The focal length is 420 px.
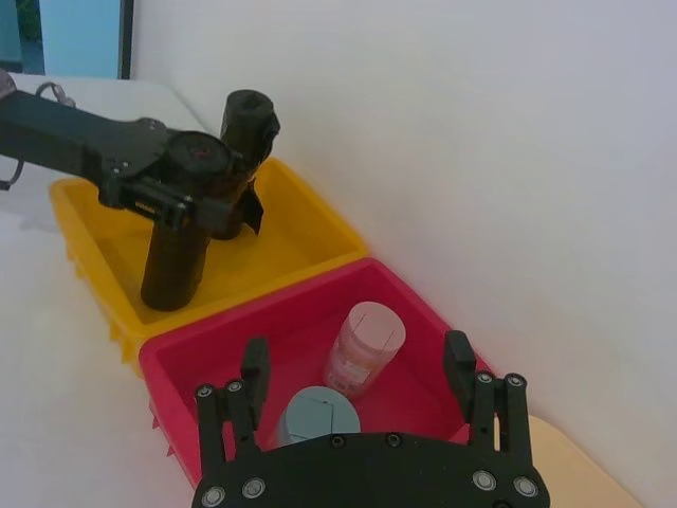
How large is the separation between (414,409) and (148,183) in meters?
0.291

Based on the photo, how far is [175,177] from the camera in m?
0.267

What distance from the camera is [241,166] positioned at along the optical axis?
0.999 ft

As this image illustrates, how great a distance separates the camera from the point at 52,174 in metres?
0.427

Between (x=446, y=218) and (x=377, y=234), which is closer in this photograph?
(x=446, y=218)

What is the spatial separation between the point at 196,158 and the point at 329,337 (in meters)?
0.213

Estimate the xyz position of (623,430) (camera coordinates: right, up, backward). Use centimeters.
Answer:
(21.2, -13.2, -30.7)

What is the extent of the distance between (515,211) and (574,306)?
0.279 feet

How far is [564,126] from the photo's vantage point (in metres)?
0.293

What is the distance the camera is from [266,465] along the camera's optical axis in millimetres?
106

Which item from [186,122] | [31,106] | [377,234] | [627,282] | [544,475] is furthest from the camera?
[186,122]

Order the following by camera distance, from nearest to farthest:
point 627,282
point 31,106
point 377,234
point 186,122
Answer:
point 31,106 < point 627,282 < point 377,234 < point 186,122

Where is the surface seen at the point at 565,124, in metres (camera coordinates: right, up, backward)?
(0.159, 0.092, -0.292)

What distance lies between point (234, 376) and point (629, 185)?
32.4 centimetres

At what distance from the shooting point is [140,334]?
27.1 centimetres

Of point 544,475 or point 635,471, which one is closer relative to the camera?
point 635,471

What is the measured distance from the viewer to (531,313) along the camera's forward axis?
0.339 m

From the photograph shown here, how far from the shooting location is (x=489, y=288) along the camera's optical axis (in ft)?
1.186

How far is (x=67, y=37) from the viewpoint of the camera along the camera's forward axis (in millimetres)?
1300

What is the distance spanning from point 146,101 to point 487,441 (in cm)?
67.8

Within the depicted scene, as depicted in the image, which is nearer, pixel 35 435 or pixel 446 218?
pixel 35 435

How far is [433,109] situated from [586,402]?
270 mm

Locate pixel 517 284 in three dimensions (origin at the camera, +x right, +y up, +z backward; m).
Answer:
(0.147, -0.025, -0.343)
